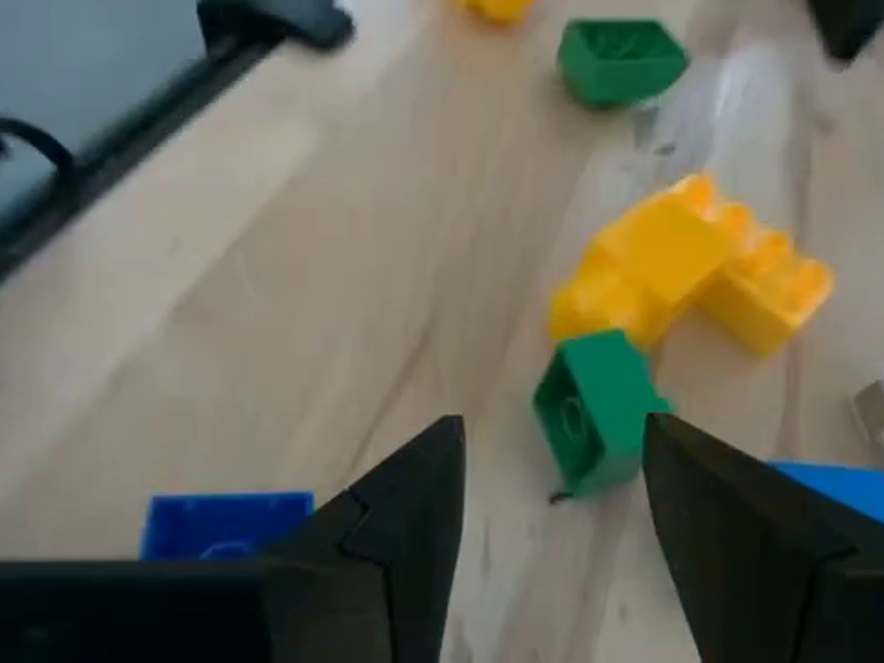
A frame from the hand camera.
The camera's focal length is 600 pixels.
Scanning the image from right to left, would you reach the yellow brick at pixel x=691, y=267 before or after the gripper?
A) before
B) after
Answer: A) before
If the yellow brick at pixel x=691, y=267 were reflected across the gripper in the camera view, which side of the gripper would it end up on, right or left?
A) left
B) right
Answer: A) left
